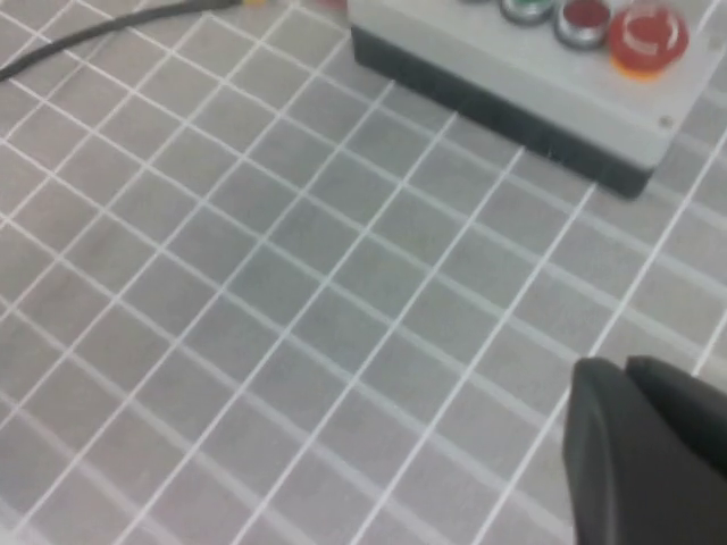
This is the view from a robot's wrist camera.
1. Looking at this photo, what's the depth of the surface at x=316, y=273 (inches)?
15.8 in
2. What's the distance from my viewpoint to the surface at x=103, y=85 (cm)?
47.2 cm
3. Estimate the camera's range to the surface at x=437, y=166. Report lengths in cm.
42.5 cm
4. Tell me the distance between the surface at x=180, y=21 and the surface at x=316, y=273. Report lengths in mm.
225 mm
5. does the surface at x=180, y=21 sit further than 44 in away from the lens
no
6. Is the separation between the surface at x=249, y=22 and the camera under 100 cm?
yes
